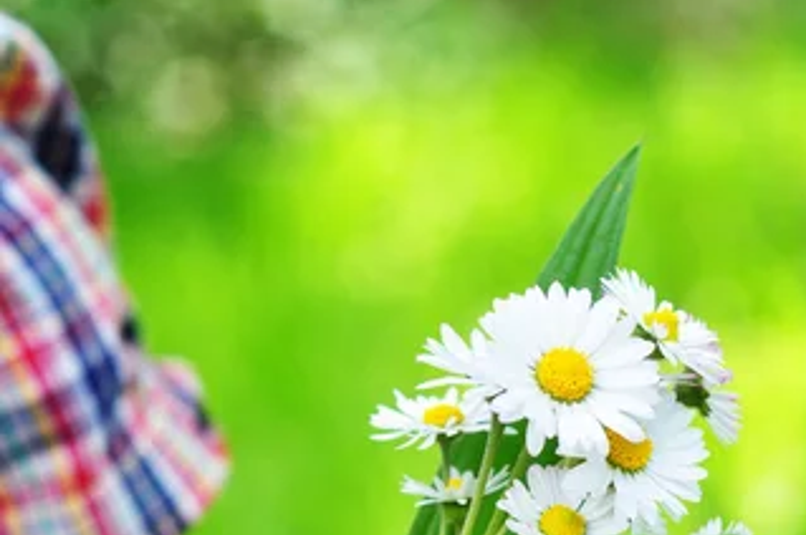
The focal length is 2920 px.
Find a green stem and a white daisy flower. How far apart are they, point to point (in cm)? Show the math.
Green stem: pixel (471, 518), depth ~ 47.3 cm
White daisy flower: pixel (567, 369), depth ~ 44.8 cm
Offset across the image ~ 2.6 cm
Depth offset = 47.3 - 44.8 = 2.5 cm
Distance = sqrt(offset across the image**2 + depth offset**2) = sqrt(2.6**2 + 2.5**2) = 3.6 cm
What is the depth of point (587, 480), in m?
0.453
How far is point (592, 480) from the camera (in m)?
0.453
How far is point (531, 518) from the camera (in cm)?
45.8
